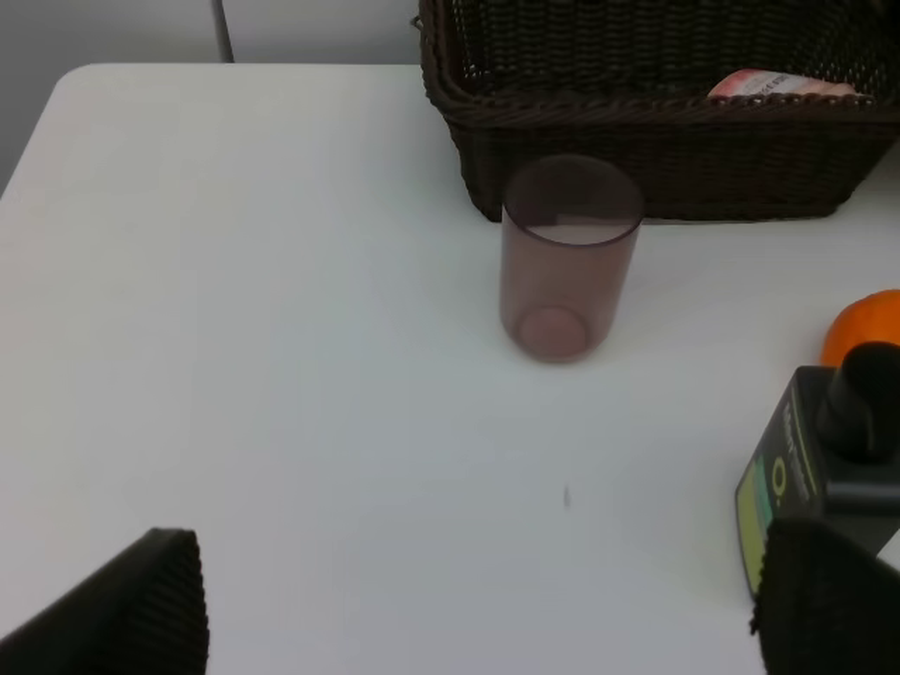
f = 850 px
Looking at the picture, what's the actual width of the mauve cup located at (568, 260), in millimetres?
My estimate is 62 millimetres.
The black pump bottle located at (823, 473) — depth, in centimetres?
Looks like 30.6 centimetres.
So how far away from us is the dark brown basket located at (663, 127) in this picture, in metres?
0.467 metres.
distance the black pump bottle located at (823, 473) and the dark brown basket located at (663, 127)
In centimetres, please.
It comes to 23.0 centimetres.
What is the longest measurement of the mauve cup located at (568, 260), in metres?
My estimate is 0.110 metres.
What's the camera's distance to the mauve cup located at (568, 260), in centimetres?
The depth is 39.9 centimetres.
